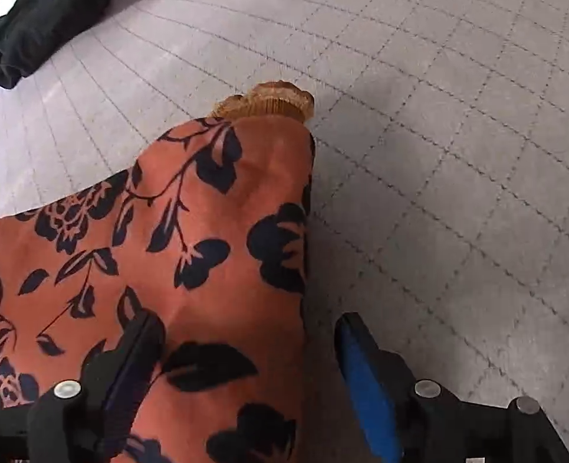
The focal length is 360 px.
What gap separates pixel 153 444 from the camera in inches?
3.74

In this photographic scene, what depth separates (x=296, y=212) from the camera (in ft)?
0.42

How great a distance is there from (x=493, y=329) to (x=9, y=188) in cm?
40.7

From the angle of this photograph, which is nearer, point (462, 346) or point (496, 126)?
point (462, 346)

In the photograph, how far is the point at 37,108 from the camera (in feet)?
1.13

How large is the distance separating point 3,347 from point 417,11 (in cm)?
33.2

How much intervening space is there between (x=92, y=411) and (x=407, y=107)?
0.19 m

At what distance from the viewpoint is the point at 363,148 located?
0.581 ft

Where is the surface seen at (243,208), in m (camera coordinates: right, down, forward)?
(-0.014, -0.008, 0.129)

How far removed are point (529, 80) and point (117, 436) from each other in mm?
241

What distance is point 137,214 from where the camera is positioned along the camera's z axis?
15.0 cm

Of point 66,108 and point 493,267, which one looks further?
point 66,108

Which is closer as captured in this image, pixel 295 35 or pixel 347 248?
pixel 347 248

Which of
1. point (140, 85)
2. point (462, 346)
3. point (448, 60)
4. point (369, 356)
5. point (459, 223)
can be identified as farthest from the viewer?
point (140, 85)

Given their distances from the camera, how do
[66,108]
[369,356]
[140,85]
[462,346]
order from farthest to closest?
[66,108]
[140,85]
[462,346]
[369,356]

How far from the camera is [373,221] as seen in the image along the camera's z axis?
0.16 metres

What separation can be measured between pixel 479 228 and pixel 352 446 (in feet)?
0.34

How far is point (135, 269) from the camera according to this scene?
0.457ft

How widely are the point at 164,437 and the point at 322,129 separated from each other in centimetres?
16.2

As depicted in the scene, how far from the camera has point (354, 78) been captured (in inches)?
7.81

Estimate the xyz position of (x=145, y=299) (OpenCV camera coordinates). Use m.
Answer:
(-0.053, 0.027, 0.131)

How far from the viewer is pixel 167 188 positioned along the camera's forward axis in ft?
0.47

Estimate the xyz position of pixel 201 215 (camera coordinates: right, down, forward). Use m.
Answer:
(-0.030, -0.006, 0.130)
